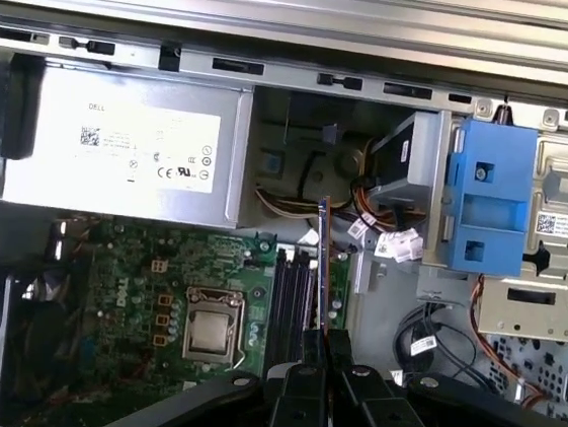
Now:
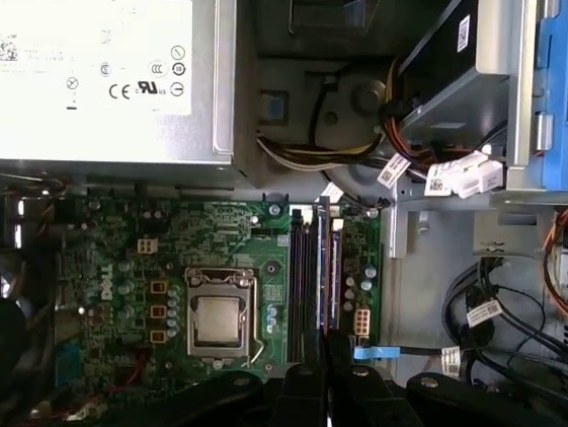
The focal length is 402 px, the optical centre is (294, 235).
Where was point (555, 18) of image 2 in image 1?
[460, 154]
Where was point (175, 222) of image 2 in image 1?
[183, 248]
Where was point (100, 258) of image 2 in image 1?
[119, 271]
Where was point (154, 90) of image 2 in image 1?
[188, 174]
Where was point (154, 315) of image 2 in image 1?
[158, 323]
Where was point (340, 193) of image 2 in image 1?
[319, 237]
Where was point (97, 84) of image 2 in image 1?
[150, 166]
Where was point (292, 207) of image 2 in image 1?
[278, 246]
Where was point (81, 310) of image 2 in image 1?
[100, 313]
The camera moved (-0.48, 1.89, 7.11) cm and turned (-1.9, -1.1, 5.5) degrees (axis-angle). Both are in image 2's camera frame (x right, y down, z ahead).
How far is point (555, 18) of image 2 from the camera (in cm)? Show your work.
Same point in image 1: (460, 154)
Lens distortion: small
Corrected for the turn = (460, 154) rotated by (1.9, 1.1, -5.5) degrees = (461, 123)
Shift in y = 123 - 18 = 105 px
Pixels from centre = 123 - 235 = -112 px
Depth = (focal length * move down - pixels from centre * move ahead) / shift = (402 * 1.89 - (-112) * 7.11) / 105 = (759.78 - (-796.32)) / 105 = 1556.1 / 105 = 14.8 cm
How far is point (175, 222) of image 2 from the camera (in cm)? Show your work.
Same point in image 1: (183, 248)
Lens distortion: small
Corrected for the turn = (183, 248) rotated by (1.9, 1.1, -5.5) degrees = (192, 245)
Shift in y = 245 - 222 = 23 px
Pixels from centre = 245 - 235 = 10 px
Depth = (focal length * move down - pixels from centre * move ahead) / shift = (402 * 1.89 - 10 * 7.11) / 23 = (759.78 - 71.1) / 23 = 688.68 / 23 = 29.9 cm
